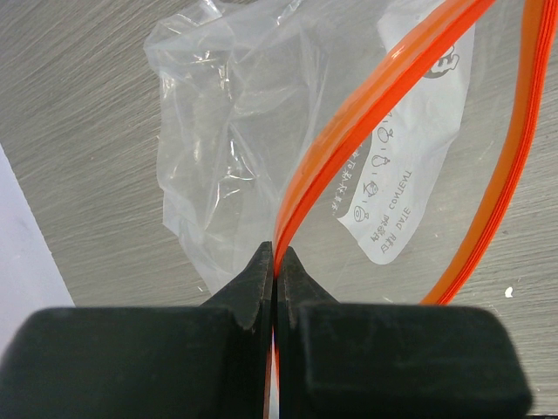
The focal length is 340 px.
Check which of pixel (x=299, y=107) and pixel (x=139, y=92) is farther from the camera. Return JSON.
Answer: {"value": "pixel (x=139, y=92)"}
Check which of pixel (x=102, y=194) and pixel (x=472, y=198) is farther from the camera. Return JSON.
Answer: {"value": "pixel (x=102, y=194)"}
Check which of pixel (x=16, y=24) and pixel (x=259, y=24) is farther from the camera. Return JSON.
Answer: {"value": "pixel (x=16, y=24)"}
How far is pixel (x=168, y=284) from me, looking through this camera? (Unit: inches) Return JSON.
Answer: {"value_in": 15.6}
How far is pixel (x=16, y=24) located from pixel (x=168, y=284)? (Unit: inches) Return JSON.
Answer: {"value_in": 13.2}
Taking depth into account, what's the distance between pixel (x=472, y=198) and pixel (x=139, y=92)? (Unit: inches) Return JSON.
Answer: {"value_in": 12.5}
